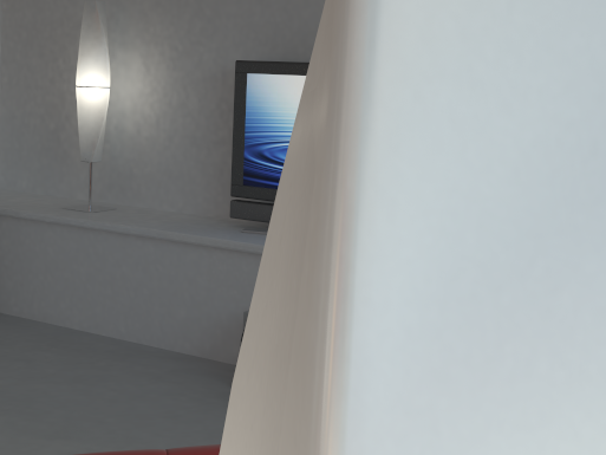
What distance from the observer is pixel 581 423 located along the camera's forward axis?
0.29m

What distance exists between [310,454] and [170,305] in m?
5.39

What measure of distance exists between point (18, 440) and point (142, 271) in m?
1.63

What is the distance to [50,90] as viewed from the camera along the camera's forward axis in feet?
22.0

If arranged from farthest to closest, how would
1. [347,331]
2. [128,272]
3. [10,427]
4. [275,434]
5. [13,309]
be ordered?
[13,309], [128,272], [10,427], [275,434], [347,331]

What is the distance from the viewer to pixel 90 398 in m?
4.77

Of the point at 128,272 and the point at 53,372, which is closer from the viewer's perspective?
the point at 53,372

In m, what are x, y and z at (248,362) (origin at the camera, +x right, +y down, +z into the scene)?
(-0.02, 0.05, 0.43)

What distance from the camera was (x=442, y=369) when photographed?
287 millimetres

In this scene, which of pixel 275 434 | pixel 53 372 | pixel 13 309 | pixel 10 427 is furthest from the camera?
pixel 13 309

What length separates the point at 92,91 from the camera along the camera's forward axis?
19.9 feet

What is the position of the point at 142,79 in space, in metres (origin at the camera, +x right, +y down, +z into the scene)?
(-0.98, -0.90, 6.32)

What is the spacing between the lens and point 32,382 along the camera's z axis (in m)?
4.97

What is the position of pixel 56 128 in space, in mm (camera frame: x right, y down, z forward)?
(-1606, -644, 6715)

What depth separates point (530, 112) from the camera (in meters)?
0.29

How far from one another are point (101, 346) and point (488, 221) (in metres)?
5.52

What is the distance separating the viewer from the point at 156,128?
248 inches

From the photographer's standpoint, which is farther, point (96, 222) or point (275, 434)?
point (96, 222)

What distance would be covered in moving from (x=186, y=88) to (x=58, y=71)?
1031 millimetres

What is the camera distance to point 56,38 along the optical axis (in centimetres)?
664

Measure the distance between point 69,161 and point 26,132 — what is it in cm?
42

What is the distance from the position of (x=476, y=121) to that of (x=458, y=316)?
0.05 meters

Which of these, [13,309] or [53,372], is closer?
[53,372]
